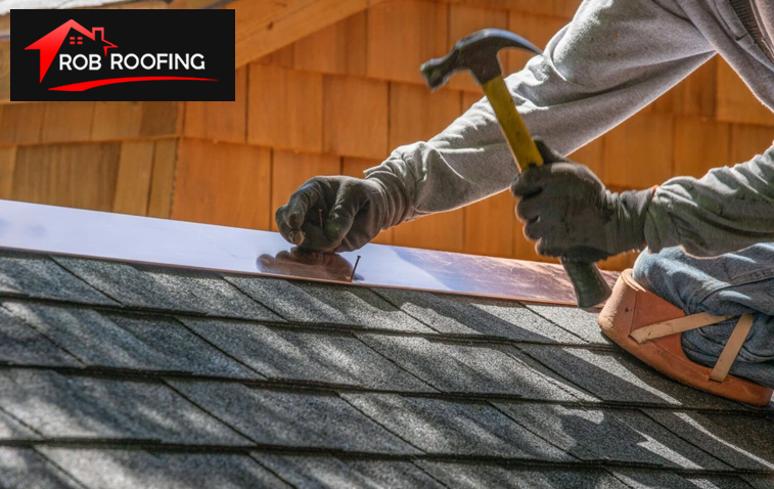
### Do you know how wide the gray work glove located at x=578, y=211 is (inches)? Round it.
I'd say 4 in.

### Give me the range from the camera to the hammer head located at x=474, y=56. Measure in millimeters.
Somewhere near 1541 mm.

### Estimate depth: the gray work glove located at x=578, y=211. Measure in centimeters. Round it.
157 cm, roughly.

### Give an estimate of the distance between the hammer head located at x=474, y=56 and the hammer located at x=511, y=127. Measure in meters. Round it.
Close to 0.09 m.

